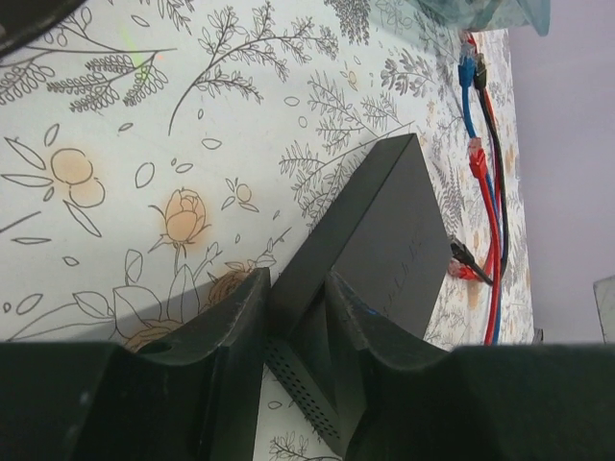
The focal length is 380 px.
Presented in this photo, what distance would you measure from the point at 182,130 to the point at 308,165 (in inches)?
2.82

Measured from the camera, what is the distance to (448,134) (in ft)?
1.172

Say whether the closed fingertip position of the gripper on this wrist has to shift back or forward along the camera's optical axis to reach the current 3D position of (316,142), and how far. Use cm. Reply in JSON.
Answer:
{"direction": "forward", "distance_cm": 4.3}

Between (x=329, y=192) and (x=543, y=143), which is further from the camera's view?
(x=543, y=143)

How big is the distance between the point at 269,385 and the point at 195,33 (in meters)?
0.142

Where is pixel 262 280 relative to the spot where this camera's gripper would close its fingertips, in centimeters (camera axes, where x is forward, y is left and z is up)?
(-2.2, 1.1, 0.2)

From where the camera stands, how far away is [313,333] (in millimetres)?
143

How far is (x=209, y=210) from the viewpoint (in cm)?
13.9

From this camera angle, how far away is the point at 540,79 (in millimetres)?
652

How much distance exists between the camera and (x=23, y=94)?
9.5 cm

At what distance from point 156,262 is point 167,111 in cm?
5.1

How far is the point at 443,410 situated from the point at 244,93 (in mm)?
146

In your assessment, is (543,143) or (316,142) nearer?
(316,142)

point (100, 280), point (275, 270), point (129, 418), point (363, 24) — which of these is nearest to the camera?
point (129, 418)

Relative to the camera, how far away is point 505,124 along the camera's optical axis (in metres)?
0.582

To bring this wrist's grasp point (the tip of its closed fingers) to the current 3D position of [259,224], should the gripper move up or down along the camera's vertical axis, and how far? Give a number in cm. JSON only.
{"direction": "up", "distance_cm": 2.2}

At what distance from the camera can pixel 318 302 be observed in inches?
5.80

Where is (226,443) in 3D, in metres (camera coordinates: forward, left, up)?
(0.074, 0.015, -0.041)

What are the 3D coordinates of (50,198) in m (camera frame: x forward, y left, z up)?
(0.099, 0.066, 0.009)

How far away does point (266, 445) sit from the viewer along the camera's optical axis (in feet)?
0.516

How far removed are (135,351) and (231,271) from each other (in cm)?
4.5

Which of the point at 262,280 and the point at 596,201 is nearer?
the point at 262,280

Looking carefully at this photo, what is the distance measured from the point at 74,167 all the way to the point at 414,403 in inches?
4.11

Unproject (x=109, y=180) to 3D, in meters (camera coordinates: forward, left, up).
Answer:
(0.111, 0.057, 0.016)

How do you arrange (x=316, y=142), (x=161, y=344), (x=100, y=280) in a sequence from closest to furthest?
1. (x=161, y=344)
2. (x=100, y=280)
3. (x=316, y=142)

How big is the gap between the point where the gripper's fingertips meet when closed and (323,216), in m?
0.053

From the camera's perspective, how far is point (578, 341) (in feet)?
2.387
